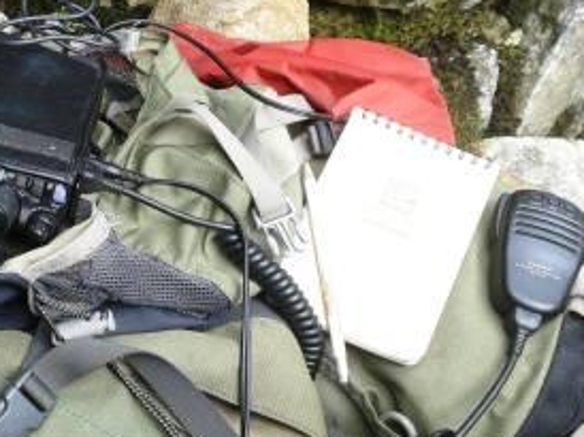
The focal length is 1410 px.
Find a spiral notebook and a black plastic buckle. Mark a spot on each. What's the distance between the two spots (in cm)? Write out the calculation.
Spiral notebook: pixel (397, 231), depth ≈ 82.5 cm
Black plastic buckle: pixel (11, 421), depth ≈ 67.5 cm
Gap in the image plane ≈ 23.2 cm
Depth gap = 82.5 − 67.5 = 15.0 cm
Straight-line distance = √(gap in the image plane² + depth gap²) = √(23.2² + 15.0²) = 27.6 cm
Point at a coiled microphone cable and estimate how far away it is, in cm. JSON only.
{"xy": [312, 354], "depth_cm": 78.6}
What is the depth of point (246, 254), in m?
0.751
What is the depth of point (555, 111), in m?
1.161
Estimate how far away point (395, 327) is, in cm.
79.5
